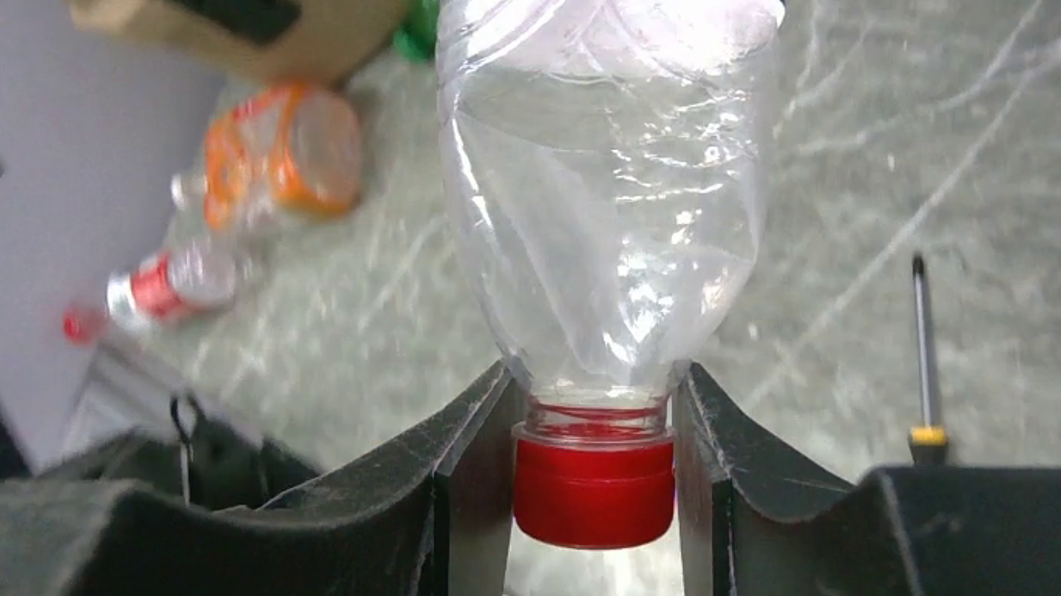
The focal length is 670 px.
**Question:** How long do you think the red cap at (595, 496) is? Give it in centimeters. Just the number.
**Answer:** 2.8

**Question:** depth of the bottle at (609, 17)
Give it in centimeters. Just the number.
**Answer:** 11.8

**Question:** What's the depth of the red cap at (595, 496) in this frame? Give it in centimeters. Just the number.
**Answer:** 11.3

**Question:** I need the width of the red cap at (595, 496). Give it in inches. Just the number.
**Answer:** 0.7

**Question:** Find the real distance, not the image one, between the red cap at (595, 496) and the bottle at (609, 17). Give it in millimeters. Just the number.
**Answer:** 83

